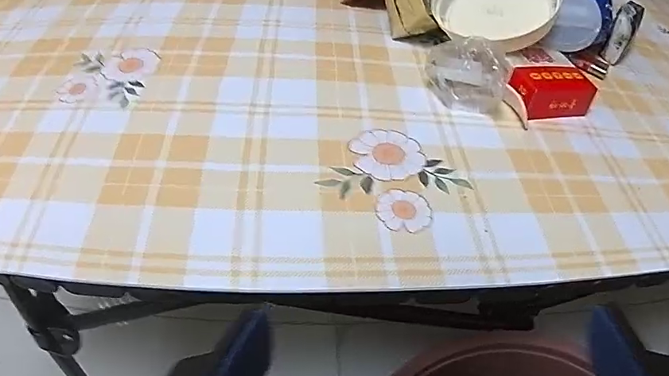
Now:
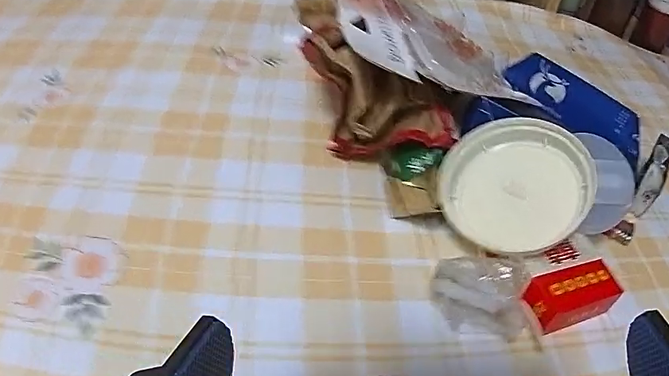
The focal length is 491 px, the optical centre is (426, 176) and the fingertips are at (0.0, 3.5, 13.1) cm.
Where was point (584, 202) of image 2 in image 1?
[554, 14]
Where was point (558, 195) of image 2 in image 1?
[532, 12]
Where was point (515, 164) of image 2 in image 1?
out of view
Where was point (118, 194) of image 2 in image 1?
[157, 25]
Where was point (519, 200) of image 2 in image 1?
[498, 16]
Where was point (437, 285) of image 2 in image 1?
[430, 73]
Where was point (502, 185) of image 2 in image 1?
[485, 9]
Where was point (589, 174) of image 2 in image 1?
out of view
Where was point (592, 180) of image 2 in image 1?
[560, 0]
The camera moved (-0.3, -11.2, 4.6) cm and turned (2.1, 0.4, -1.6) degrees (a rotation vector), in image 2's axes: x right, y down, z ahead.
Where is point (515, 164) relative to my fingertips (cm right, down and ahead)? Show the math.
In image 1: out of view, so can't triangulate
Estimated depth: about 29.4 cm
Right of the camera = (x - centre x) * depth / focal length = (515 - 426) * 29.4 / 491 = 5.3 cm
Down from the camera = (y - centre y) * depth / focal length = (164 - 176) * 29.4 / 491 = -0.7 cm
Offset = (right, down, depth) - fingertips = (5.3, -0.7, 29.4) - (0.0, 3.5, 13.1) = (5.3, -4.2, 16.3) cm
Between the fingers? no
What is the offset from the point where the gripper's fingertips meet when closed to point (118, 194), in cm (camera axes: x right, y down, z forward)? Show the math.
In image 1: (157, 25)
Lens distortion: too large to triangulate
Estimated depth: about 25.6 cm
Right of the camera: about -18.7 cm
Down from the camera: about 1.1 cm
Offset = (right, down, depth) - fingertips = (-18.7, 1.1, 25.6) - (0.0, 3.5, 13.1) = (-18.7, -2.4, 12.5) cm
Between the fingers? no
